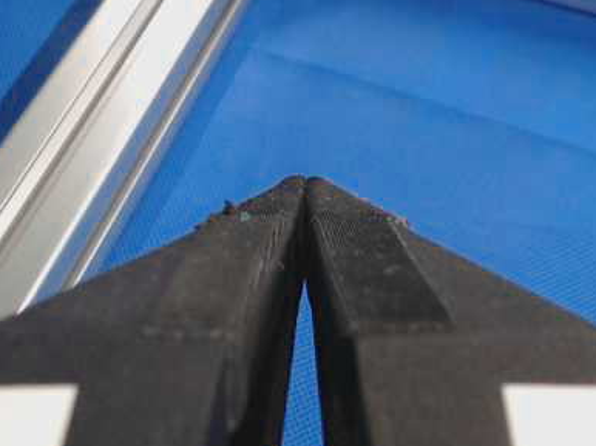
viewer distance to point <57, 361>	7 centimeters
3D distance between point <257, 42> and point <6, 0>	8 centimeters
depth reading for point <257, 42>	31 centimeters
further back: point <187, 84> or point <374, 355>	point <187, 84>
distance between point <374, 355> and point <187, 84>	23 centimeters
